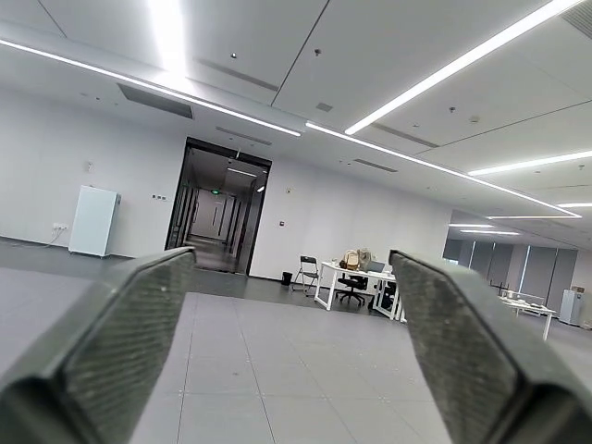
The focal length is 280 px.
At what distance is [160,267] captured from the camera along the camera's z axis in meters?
0.083

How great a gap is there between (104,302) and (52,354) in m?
0.015

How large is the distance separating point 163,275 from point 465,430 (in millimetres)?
96

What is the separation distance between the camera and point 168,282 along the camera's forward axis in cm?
8.7

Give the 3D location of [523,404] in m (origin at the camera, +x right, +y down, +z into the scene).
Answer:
(0.051, 0.037, 0.062)

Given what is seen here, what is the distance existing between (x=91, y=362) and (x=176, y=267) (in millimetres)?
32

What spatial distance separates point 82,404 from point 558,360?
112 millimetres

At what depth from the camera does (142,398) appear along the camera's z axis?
0.291 ft

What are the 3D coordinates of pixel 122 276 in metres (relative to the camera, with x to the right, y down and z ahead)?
(-0.046, 0.010, 0.075)

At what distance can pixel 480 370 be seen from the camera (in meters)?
0.071

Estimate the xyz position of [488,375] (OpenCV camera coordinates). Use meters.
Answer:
(0.048, 0.034, 0.069)

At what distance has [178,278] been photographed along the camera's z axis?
0.304 feet

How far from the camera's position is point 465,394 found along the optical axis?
75mm

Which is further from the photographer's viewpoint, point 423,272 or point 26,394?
point 423,272

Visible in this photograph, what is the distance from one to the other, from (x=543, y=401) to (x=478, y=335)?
0.056ft

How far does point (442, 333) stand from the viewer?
0.257ft

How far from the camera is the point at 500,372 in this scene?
66mm

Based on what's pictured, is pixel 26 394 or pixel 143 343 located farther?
pixel 143 343

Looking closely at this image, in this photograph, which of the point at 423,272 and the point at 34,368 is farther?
the point at 423,272

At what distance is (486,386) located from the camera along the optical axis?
0.229 ft

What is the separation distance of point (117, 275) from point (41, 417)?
1.32 inches
